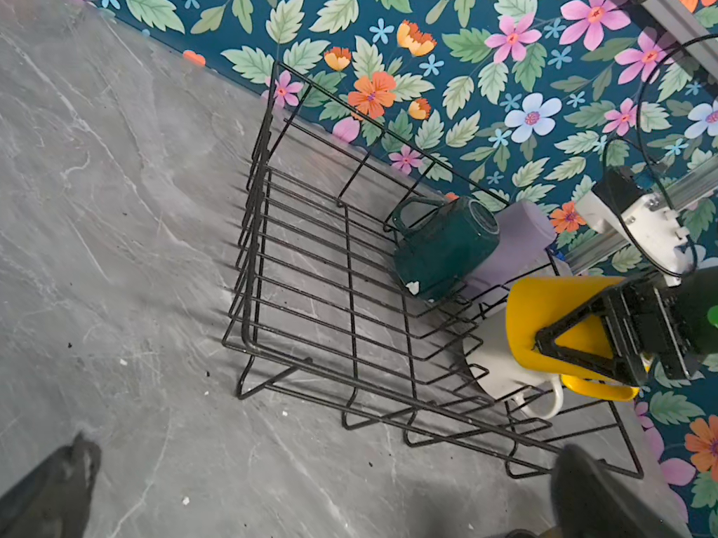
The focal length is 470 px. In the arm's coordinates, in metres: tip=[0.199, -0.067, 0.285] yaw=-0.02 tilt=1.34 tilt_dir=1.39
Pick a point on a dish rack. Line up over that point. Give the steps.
Dish rack: at (337, 338)
Spot straight below the gripper: below the image
Error right in the image: about 0.200 m
Error up in the image: about 0.240 m
Image right, in the arm's axes = (cos(yaw), sin(yaw)) = (cos(-0.02), sin(-0.02)) = (1.000, -0.020)
Image up, in the arm's axes = (-sin(yaw), cos(yaw)) = (0.020, 1.000)
Move = error right * image right + error up * image up = 0.200 * (1.000, -0.020) + 0.240 * (0.020, 1.000) = (0.205, 0.236) m
Target = tip + move = (0.199, -0.067) + (0.205, 0.236) = (0.404, 0.169) m
Length of the move = sqrt(0.205^2 + 0.236^2) = 0.313 m
Lined up already (within 0.02 m)? 0.313 >= 0.02, so no
